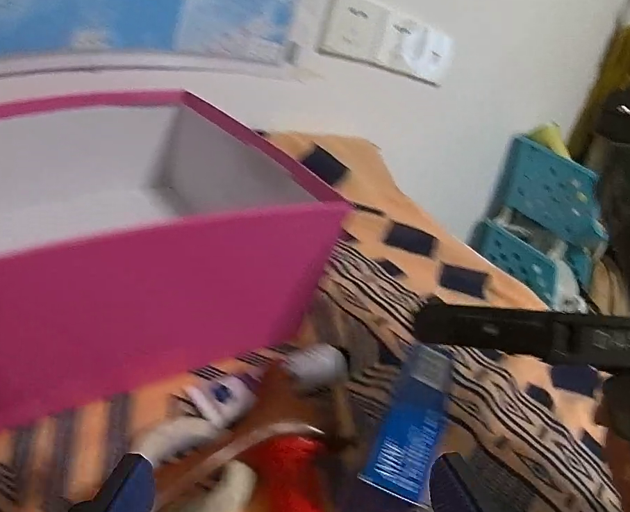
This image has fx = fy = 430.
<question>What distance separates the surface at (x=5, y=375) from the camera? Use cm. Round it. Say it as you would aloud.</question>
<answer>Fifteen centimetres.</answer>
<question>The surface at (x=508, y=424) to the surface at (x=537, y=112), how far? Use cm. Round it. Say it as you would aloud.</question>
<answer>Eighty-six centimetres.</answer>
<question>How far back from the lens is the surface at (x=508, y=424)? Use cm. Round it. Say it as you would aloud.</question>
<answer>Twenty-seven centimetres.</answer>
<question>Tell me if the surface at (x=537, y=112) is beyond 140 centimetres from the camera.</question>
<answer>No.</answer>
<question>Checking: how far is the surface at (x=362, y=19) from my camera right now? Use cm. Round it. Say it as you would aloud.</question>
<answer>Fifty centimetres.</answer>
